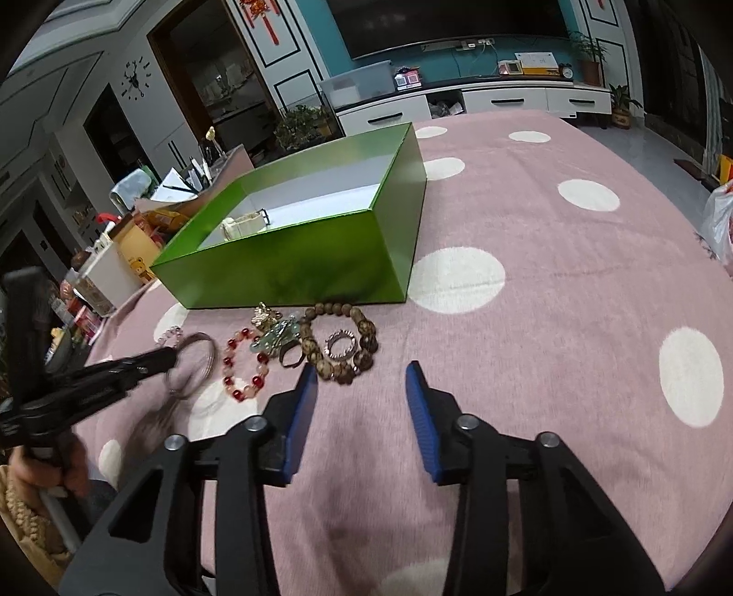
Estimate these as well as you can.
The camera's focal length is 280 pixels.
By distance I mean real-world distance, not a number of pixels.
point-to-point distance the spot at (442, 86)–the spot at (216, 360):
1899 mm
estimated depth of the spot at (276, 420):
82 mm
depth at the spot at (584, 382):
109 mm
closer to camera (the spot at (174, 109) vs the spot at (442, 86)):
The spot at (442, 86)
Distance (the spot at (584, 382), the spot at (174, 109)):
3125 mm
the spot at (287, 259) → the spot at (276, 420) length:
124 mm
